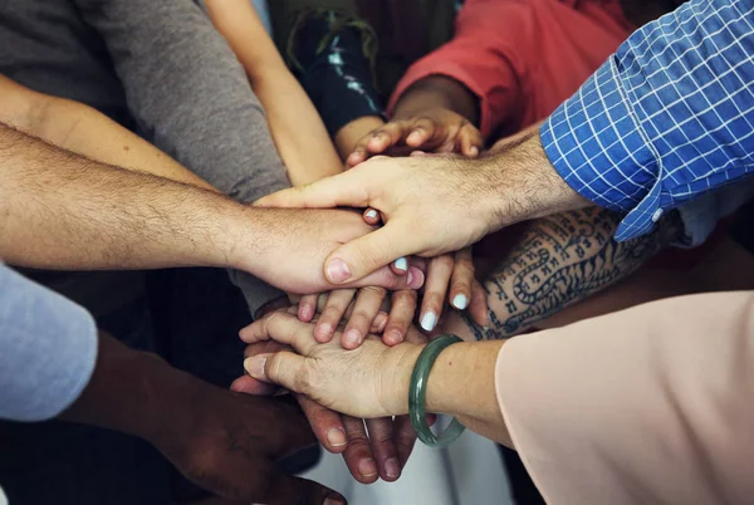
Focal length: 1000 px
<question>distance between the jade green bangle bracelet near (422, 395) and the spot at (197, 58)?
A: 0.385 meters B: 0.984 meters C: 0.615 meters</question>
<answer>A</answer>
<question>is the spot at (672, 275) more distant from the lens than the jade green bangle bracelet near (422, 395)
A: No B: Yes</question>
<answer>B</answer>
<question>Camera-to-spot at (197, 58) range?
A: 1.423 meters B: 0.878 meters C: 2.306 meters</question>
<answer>B</answer>
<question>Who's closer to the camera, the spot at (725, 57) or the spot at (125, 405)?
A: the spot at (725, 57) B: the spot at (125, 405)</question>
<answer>B</answer>
